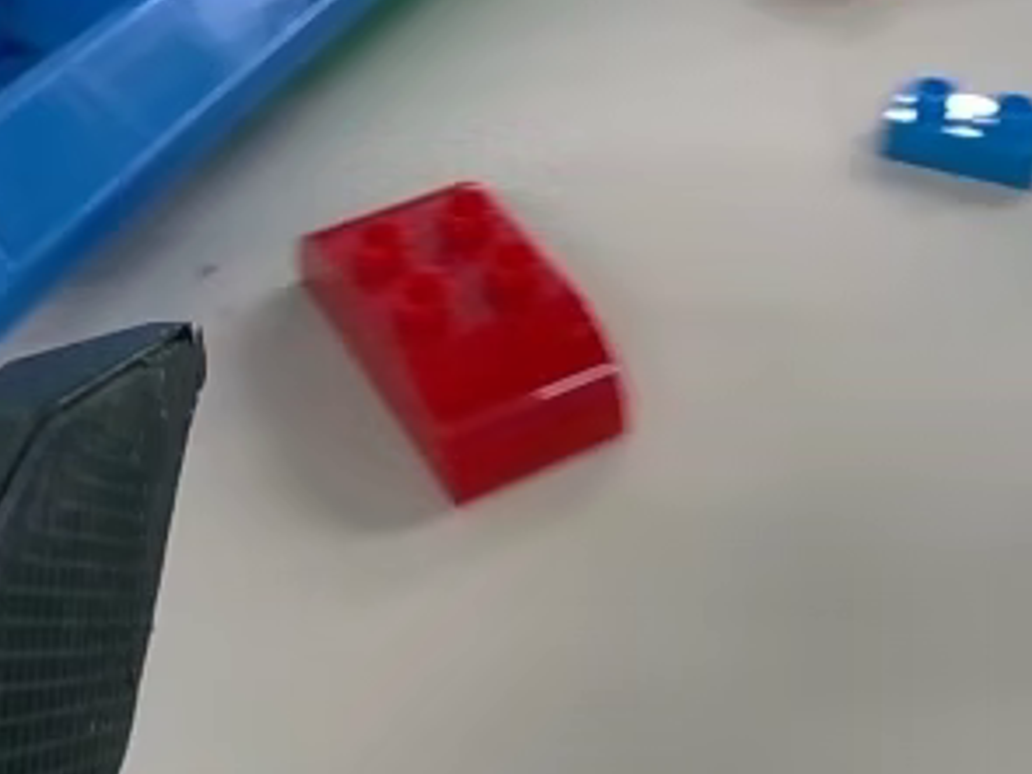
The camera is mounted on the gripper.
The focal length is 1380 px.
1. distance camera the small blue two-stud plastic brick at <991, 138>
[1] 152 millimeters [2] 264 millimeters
[2]
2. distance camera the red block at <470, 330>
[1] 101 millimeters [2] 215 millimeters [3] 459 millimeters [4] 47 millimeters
[2]
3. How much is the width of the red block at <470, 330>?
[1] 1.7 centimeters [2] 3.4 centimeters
[2]
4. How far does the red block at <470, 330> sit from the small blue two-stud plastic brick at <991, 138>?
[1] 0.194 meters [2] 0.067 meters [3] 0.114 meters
[3]
